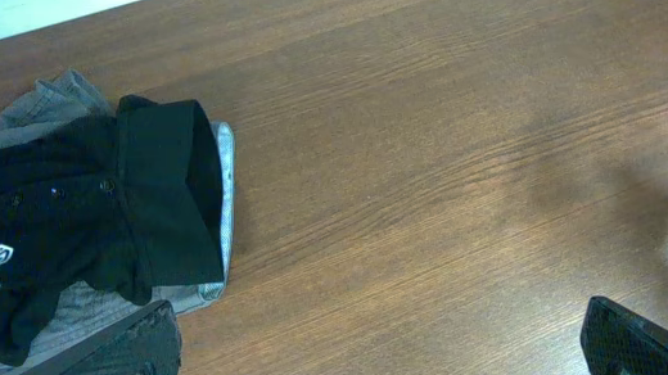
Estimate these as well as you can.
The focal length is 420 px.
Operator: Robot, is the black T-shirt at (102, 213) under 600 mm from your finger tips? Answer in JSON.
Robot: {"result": true}
